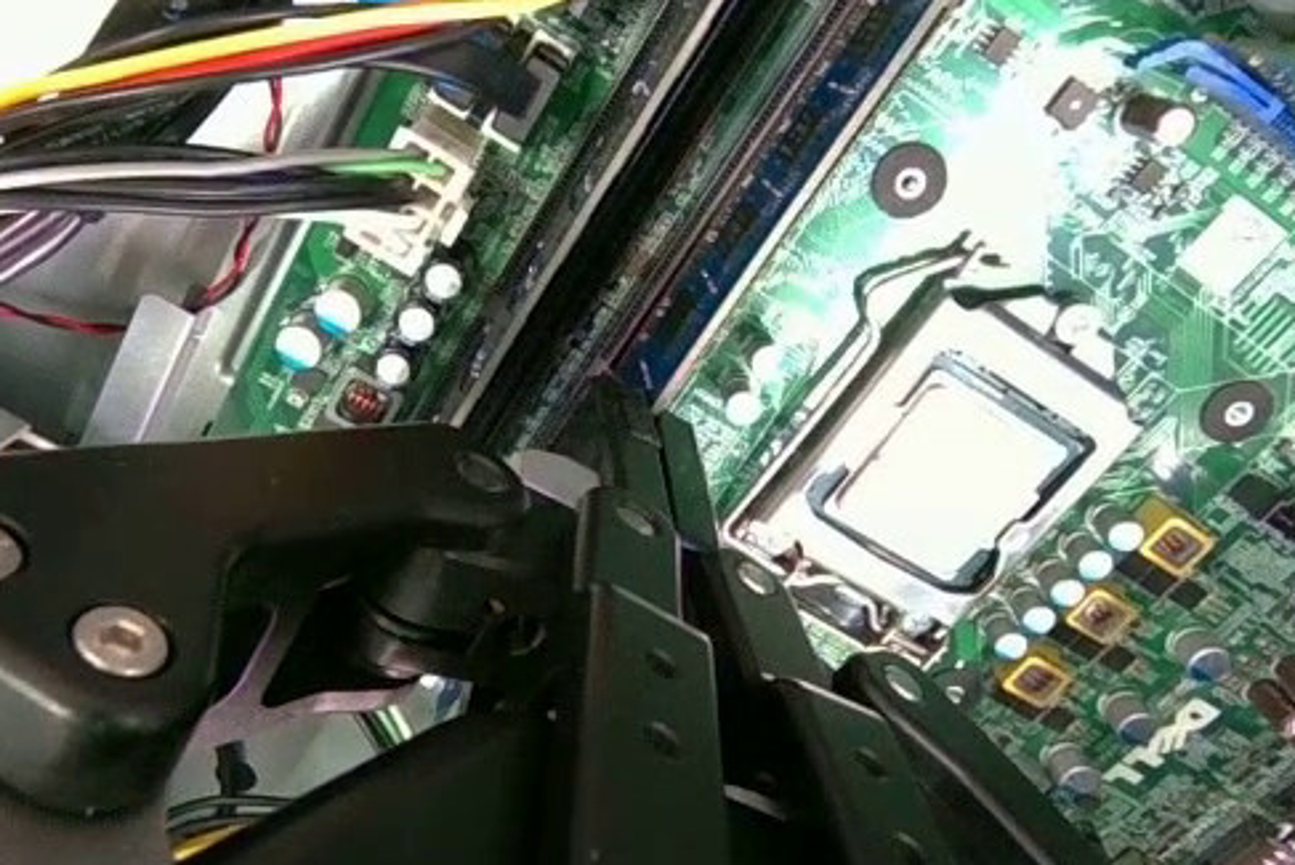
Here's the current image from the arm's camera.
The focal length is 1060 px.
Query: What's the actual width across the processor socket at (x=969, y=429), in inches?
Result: around 2.2 inches
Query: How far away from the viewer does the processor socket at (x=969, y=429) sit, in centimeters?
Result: around 18.5 centimeters
